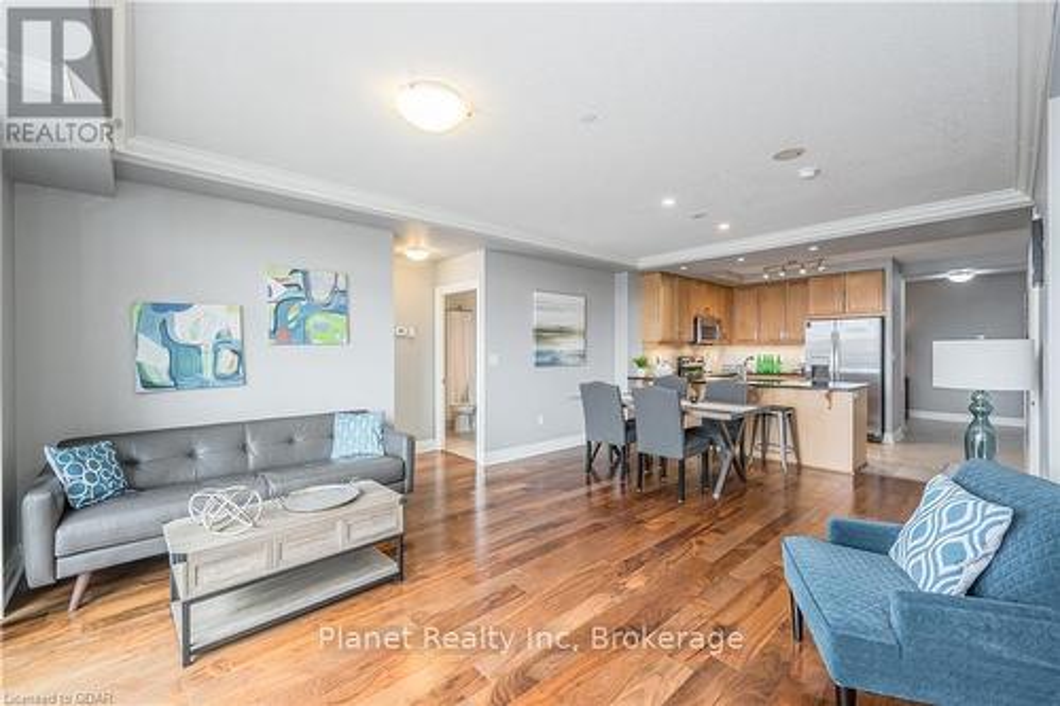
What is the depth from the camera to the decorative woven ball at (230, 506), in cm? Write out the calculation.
Edges: (188, 513), (263, 505)
Actual size parallel to the image plane ≈ 37.7 cm
Size in pixels = √((263 - 188)² + (513 - 505)²) = 75 px
Focal length ≈ 460 px
Depth = focal length · actual size / size in pixels = 460 · 37.7 / 75 = 231.2 cm
